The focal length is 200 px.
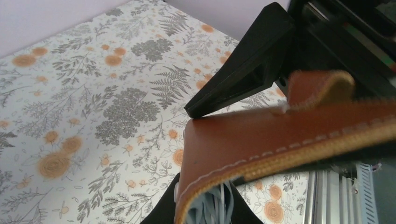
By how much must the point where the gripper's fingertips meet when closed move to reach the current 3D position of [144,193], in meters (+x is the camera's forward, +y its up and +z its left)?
(0.249, -0.105, 0.094)

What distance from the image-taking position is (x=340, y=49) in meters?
0.10

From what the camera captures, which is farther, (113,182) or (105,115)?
(105,115)

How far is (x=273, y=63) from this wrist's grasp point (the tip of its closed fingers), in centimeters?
8.5

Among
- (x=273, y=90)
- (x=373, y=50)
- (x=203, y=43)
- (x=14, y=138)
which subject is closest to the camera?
(x=373, y=50)

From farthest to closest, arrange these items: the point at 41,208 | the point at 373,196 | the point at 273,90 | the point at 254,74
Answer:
the point at 273,90, the point at 373,196, the point at 41,208, the point at 254,74

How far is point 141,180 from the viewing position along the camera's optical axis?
35.5 cm

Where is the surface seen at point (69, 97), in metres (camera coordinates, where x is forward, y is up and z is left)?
(0.413, 0.029, 0.267)

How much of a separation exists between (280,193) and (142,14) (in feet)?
2.14

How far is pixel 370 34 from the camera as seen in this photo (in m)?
0.09

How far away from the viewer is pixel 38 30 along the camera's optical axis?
469 millimetres

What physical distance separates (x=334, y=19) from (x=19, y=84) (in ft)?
1.71

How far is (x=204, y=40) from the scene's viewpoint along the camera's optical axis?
26.33 inches

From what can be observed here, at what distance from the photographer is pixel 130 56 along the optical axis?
0.53 metres

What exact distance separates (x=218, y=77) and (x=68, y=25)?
1.925 ft

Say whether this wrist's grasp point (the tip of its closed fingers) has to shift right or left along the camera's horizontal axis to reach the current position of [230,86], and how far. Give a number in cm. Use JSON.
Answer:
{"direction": "right", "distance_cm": 1.7}

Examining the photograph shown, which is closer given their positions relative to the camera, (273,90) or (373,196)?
(373,196)

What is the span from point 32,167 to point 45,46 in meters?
0.30

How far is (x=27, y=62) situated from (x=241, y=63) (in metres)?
0.52

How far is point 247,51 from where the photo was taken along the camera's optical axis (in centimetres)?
11.2

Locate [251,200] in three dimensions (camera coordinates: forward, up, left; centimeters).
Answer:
(38.7, -17.2, -10.1)

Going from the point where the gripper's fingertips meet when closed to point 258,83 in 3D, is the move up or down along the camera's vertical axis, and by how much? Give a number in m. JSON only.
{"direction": "up", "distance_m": 0.055}

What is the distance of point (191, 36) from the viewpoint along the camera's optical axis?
2.178 ft

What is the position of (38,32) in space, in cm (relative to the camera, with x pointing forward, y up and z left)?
(47.2, 18.5, 37.9)

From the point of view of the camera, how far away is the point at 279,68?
13.8cm

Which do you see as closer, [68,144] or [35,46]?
[68,144]

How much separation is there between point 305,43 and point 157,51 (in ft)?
1.69
